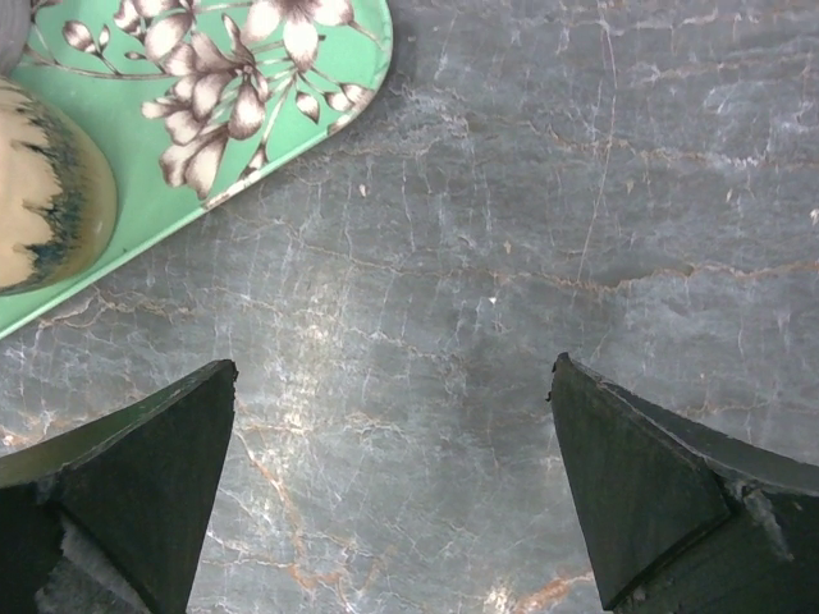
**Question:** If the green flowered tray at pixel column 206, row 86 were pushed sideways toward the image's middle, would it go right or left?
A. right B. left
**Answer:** A.

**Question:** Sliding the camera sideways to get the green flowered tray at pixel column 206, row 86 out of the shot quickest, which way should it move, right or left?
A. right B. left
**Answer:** A.

